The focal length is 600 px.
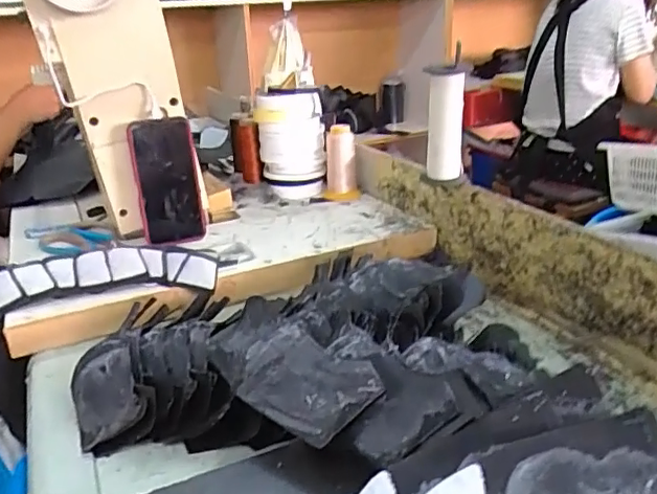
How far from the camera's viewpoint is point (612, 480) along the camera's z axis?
1.125ft

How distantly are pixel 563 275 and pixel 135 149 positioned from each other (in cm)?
55.2

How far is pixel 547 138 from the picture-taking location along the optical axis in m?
1.796

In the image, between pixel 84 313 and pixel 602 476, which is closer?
pixel 602 476

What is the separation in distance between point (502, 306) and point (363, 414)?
34.7cm

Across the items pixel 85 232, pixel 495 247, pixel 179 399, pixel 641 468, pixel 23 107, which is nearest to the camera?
pixel 641 468

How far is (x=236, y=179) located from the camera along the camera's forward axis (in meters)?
1.108

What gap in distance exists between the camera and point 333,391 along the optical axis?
1.410 feet

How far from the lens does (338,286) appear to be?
63.1 cm

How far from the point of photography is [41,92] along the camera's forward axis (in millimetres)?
1138

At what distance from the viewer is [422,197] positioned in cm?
83.4

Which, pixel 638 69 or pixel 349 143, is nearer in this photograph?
pixel 349 143

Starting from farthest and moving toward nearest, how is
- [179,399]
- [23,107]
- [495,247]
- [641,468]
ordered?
[23,107]
[495,247]
[179,399]
[641,468]

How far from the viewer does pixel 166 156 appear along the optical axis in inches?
31.40

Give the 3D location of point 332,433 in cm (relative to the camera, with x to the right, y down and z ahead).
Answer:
(0.3, 12.8, 41.0)

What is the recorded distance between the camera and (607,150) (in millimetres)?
1283

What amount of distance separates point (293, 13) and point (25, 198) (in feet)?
4.016

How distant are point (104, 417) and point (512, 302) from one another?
46.2 cm

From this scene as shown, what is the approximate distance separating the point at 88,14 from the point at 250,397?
52.6 cm

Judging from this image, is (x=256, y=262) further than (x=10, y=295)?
Yes

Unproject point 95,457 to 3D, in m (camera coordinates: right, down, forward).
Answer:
(-0.188, 0.170, 0.483)

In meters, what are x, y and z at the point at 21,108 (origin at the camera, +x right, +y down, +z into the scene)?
(-0.620, -0.280, 1.208)

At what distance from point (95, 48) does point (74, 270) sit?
11.35 inches
